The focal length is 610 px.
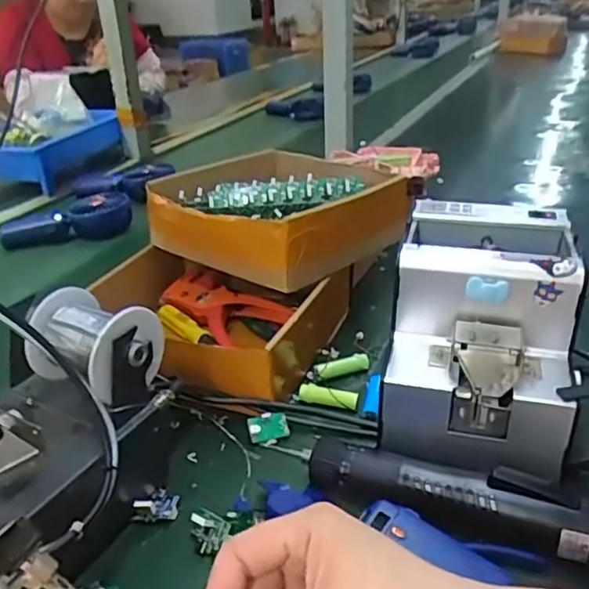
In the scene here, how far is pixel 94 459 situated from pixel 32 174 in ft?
2.513

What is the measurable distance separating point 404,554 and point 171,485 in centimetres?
20.7

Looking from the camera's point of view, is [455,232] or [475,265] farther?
[455,232]

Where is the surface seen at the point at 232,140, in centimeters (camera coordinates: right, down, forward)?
(-15.4, -38.0, 151.6)

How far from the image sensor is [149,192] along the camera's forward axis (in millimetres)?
602

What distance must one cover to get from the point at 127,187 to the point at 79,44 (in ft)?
2.354

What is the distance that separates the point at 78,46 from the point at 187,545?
4.724ft

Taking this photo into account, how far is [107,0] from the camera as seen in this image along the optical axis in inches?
40.71

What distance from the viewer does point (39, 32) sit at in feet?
4.730

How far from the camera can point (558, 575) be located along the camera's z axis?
36.6 cm

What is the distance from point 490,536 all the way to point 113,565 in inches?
9.41

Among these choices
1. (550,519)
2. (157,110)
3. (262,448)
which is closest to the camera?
(550,519)

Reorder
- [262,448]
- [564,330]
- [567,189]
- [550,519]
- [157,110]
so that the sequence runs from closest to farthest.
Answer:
1. [550,519]
2. [564,330]
3. [262,448]
4. [567,189]
5. [157,110]

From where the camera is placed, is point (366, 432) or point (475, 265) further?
point (366, 432)

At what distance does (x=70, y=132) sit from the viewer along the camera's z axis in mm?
1211

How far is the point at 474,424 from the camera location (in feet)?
1.343

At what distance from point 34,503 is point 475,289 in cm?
30.7

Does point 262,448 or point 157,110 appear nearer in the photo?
point 262,448

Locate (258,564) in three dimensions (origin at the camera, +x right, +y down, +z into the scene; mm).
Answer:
(-16, 124, 281)

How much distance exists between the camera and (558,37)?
230.2 centimetres

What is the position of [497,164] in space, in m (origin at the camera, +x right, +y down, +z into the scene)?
(0.350, -0.225, 1.057)

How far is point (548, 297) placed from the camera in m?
0.411

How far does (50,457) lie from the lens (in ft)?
1.220
